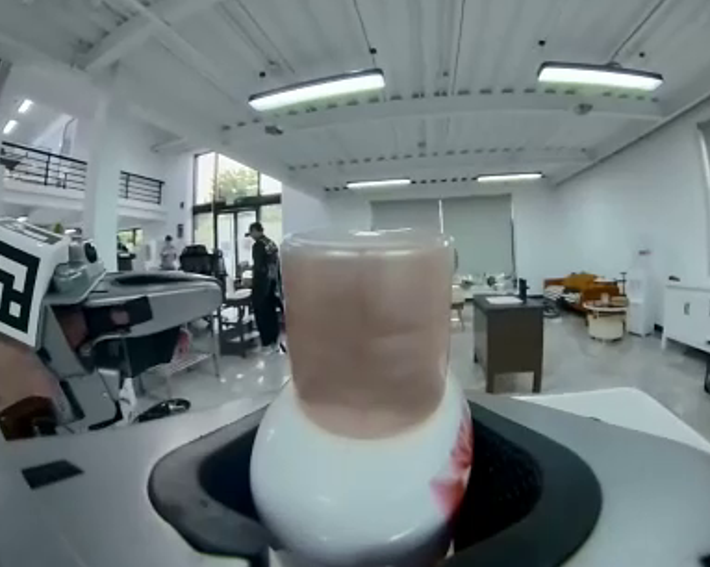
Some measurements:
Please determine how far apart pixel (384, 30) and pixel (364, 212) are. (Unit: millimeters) I get 3947 mm.
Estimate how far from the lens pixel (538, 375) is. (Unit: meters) Roughly 1.986 m.
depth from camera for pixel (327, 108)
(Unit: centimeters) Roughly 269.2 cm.
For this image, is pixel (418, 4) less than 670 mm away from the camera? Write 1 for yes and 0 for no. 0
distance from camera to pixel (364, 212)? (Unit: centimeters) Roughly 547.6 cm.
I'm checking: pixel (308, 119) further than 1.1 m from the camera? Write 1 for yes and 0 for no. 1
